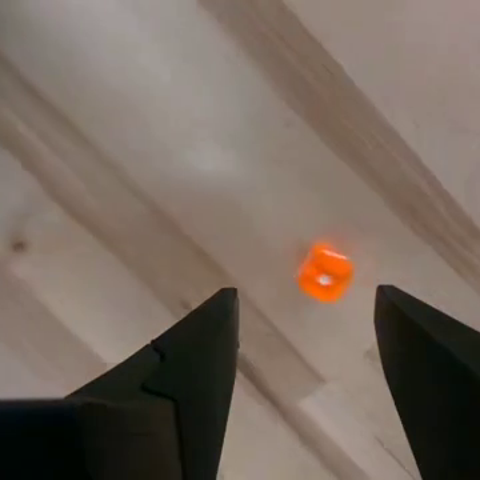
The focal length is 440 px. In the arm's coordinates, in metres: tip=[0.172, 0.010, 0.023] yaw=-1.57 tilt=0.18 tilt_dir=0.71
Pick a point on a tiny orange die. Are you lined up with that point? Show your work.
Tiny orange die: at (323, 272)
Where the gripper would land: (321, 269)
Gap right in the picture ≈ 0.001 m
Gap up in the picture ≈ -0.001 m
Picture right, in the arm's axes = (cos(yaw), sin(yaw)) = (cos(-1.57), sin(-1.57)) = (0.001, -1.000)
Picture up, in the arm's axes = (-sin(yaw), cos(yaw)) = (1.000, 0.001)
Move = gap right * picture right + gap up * picture up = 0.001 * (0.001, -1.000) + (-0.001) * (1.000, 0.001) = (-0.001, -0.001) m
New position = tip + move = (0.172, 0.010) + (-0.001, -0.001) = (0.171, 0.009) m
Length of the move = sqrt((-0.001)^2 + (-0.001)^2) = 0.001 m
Lined up (within 0.02 m)? 0.001 < 0.02, so yes
